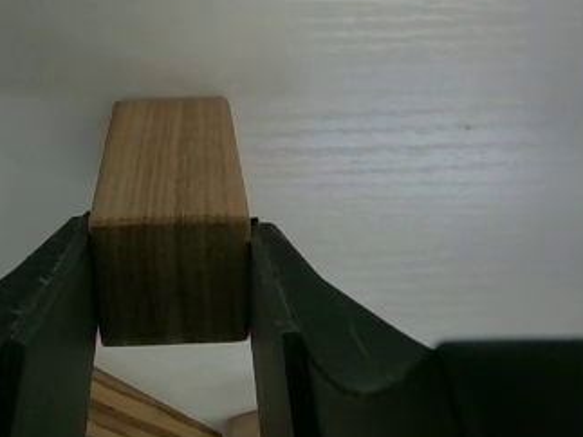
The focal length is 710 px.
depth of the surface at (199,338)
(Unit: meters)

0.146

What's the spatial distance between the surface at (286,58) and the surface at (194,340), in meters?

0.073

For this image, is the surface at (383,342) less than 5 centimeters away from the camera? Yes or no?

no

